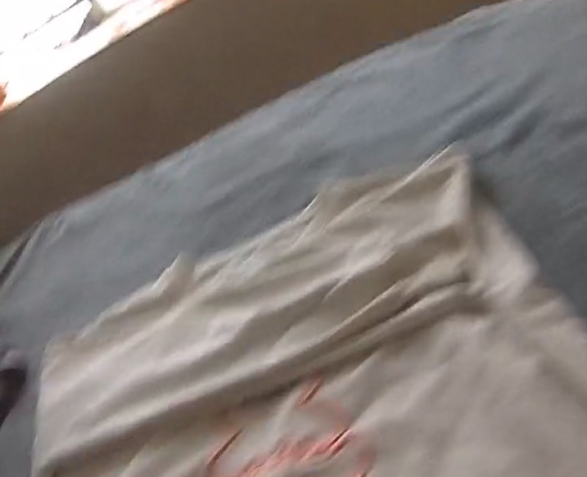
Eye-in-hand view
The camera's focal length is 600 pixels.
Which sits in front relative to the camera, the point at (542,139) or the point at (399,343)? the point at (399,343)
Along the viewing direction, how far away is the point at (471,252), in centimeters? approx. 46.9 cm
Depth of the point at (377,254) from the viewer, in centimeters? approx. 50.8 cm
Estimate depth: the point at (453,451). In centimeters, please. approx. 35.2 cm
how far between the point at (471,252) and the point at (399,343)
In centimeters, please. approx. 9.5 cm
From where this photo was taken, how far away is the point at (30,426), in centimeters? approx. 57.4 cm
